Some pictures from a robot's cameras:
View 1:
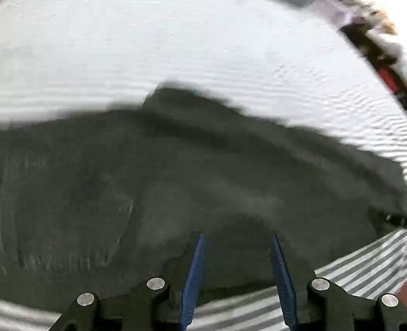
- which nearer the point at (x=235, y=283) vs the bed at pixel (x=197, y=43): The point at (x=235, y=283)
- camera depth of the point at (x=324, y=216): 294 mm
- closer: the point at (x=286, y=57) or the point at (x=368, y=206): The point at (x=368, y=206)
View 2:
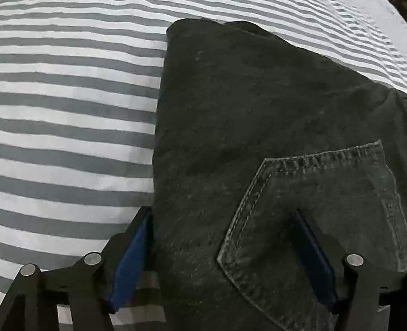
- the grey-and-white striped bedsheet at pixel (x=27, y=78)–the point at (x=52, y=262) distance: 115 mm
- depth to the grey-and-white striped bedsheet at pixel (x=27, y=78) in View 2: 120 mm
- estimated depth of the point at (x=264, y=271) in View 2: 98 mm
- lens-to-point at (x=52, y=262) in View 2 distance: 90 mm
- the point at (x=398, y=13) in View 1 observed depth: 1364 mm
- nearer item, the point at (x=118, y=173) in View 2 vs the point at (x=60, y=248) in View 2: The point at (x=60, y=248) in View 2
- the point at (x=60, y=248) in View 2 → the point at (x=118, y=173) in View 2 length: 50 mm
